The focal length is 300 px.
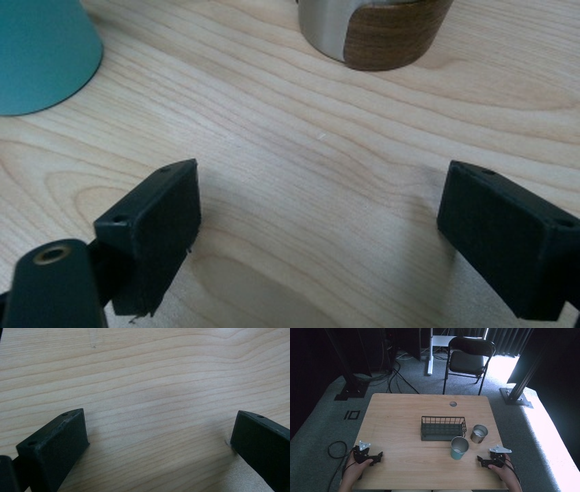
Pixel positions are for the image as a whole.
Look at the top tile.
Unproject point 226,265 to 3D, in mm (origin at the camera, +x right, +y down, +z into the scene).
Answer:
(-20, 32, 93)

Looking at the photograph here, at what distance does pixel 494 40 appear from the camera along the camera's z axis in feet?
0.459

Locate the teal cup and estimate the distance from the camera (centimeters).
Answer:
(41,55), 10.9 centimeters

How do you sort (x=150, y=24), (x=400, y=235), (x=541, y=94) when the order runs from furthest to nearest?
(x=150, y=24) → (x=541, y=94) → (x=400, y=235)

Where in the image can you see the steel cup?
[373, 31]

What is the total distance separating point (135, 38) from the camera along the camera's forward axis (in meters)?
0.143

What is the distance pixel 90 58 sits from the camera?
0.421ft

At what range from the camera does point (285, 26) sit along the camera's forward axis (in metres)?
0.146

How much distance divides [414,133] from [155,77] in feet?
0.369

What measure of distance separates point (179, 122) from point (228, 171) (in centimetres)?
3.1

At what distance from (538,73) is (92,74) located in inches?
7.75

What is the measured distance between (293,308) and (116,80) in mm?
120

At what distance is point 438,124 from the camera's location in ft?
0.386

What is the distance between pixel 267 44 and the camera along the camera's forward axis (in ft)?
0.459

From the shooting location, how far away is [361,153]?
112mm

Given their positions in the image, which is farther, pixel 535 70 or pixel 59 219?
pixel 535 70

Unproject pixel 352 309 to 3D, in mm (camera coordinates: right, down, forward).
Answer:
(18, 43, 87)

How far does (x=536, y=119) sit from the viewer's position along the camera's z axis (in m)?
0.118
